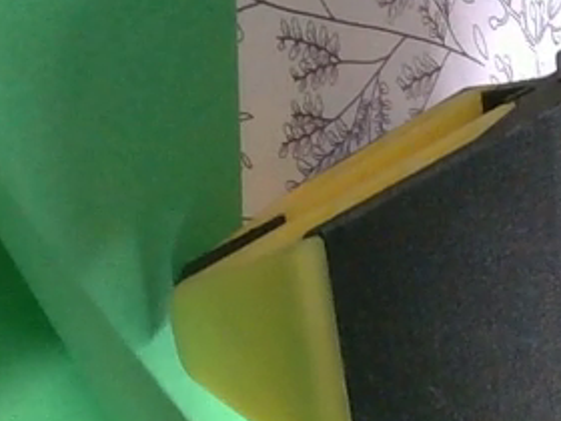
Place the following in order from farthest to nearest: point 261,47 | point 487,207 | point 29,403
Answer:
point 261,47
point 29,403
point 487,207

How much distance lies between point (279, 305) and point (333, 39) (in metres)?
0.078

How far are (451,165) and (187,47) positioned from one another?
59 mm

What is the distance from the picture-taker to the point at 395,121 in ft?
0.603

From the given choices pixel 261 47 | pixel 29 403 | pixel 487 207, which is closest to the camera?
pixel 487 207

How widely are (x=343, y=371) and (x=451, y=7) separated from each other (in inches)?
4.91

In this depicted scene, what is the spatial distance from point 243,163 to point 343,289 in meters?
0.055

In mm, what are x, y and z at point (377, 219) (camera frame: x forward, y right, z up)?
(96, 12, -1)

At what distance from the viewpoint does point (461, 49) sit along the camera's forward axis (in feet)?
0.664

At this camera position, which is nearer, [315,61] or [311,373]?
[311,373]

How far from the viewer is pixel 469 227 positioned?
95 mm

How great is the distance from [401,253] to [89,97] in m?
0.055

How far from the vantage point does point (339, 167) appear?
148 millimetres

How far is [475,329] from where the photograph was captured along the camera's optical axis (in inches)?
3.83

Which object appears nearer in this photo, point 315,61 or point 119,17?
point 119,17

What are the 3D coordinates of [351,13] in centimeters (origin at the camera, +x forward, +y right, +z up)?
(16.8, 1.5, 4.1)

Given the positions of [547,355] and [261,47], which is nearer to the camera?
[547,355]

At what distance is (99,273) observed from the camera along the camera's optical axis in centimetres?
12.7

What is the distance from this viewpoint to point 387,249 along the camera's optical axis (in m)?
0.097

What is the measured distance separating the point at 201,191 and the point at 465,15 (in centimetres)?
9.9

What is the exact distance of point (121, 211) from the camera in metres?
0.129

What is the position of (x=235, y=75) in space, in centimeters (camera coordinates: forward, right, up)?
(14.4, -0.8, 2.4)

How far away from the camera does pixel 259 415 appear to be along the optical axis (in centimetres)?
11.3
